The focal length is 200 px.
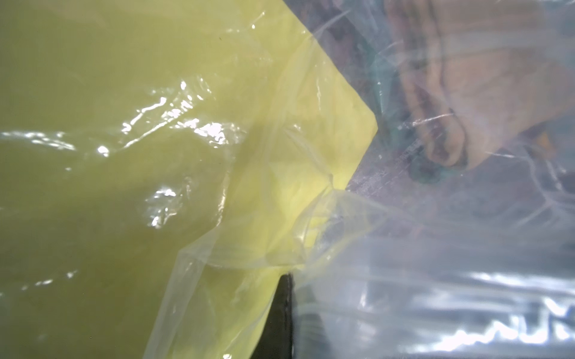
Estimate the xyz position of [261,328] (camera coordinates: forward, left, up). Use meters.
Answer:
(0.153, 0.022, -0.110)

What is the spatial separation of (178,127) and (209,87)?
2.1 centimetres

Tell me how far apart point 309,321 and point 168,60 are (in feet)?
0.339

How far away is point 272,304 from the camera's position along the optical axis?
7.4cm

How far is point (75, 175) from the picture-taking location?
71 millimetres

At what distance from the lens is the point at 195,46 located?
0.082 m

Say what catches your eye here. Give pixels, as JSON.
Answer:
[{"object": "vacuum bag", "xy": [436, 248]}]

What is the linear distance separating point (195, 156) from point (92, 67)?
4.3cm

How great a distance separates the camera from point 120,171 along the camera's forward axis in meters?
0.077

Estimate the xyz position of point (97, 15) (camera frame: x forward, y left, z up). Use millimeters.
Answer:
(68, 65, 50)

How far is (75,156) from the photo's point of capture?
70 millimetres

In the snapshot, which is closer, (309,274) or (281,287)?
(281,287)

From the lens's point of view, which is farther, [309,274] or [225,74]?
[309,274]

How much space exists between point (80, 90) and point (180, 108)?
3.0 cm

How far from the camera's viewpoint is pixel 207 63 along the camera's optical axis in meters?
0.085

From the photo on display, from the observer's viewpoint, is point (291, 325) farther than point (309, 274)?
No

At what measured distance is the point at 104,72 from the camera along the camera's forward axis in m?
0.071

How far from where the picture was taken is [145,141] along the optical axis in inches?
3.13
